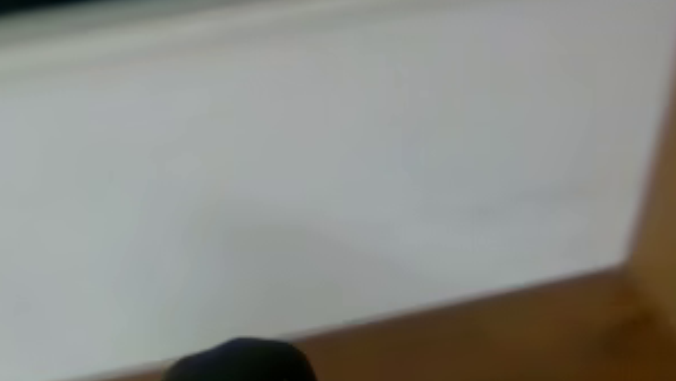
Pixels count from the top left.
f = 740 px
closer: the spot at pixel <375, 259> or the spot at pixel <1, 60> ... The spot at pixel <1, 60>
estimated depth of the spot at pixel <627, 359> ... 77.6 cm
depth reading for the spot at pixel <216, 227> ... 66.7 cm
camera-to-spot at pixel <429, 214> distance ... 73.9 cm
lens-to-spot at pixel <311, 19> distance ... 57.7 cm
the spot at pixel <516, 166> depth value ... 73.4 cm
the spot at pixel <311, 19>–the spot at pixel <216, 227> distance ... 21.2 cm
